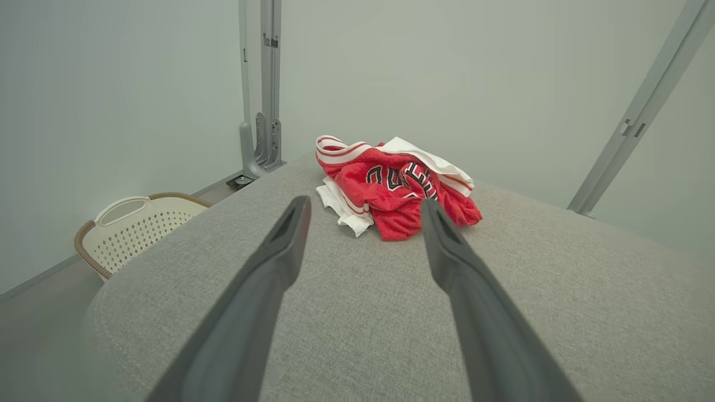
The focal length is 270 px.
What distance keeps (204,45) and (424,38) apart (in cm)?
52.9

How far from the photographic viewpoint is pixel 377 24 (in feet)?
2.281

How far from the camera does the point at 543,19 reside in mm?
567

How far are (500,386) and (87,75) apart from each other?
2.238ft

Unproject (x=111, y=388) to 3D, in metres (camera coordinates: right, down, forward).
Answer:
(-0.170, 0.137, 0.177)

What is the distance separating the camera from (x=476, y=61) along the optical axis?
649 mm

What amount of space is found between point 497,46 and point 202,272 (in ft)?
2.387

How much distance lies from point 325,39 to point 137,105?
493 millimetres

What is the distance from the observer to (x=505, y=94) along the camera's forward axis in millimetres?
656

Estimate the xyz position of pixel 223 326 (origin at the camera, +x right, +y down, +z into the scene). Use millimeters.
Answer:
(-29, 30, 59)

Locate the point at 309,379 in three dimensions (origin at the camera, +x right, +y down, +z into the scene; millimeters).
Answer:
(-33, 132, 187)

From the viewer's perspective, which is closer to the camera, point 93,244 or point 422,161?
point 422,161

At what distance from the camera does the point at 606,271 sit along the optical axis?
0.998 ft

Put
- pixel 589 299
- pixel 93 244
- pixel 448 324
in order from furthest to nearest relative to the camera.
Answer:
pixel 93 244
pixel 589 299
pixel 448 324

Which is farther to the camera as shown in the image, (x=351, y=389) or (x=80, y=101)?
(x=80, y=101)

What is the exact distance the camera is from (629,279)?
29.8 cm

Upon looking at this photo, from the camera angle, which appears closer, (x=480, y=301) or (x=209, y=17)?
(x=480, y=301)

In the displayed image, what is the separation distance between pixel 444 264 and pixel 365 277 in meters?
0.191

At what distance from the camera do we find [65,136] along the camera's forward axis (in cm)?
45.2

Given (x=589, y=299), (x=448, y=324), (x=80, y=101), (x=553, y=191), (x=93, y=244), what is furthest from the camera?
(x=553, y=191)

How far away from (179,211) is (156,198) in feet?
0.192

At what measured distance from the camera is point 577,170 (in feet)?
2.184

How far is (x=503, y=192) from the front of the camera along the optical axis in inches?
18.17
